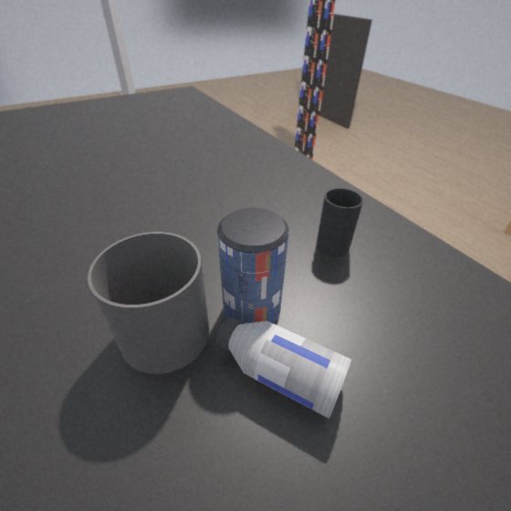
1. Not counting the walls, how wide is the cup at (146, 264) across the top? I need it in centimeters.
9 cm
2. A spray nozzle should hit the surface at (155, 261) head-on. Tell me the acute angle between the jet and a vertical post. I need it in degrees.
90 deg
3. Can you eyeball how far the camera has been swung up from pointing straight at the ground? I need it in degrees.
48 deg
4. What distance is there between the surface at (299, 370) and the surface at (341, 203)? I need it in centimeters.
26 cm
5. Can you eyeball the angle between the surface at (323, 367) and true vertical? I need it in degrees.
81 deg
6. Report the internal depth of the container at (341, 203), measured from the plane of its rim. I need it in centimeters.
7 cm
